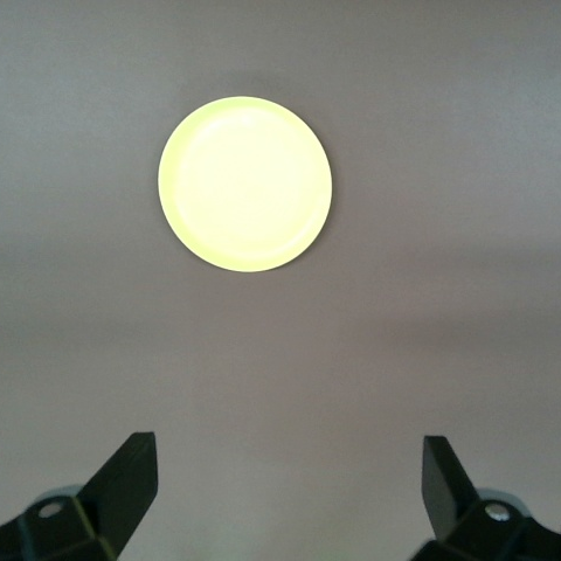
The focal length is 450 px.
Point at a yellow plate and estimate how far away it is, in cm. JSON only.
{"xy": [244, 175], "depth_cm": 49.6}
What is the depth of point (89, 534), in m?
0.102
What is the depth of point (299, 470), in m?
0.594
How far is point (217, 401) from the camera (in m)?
0.566
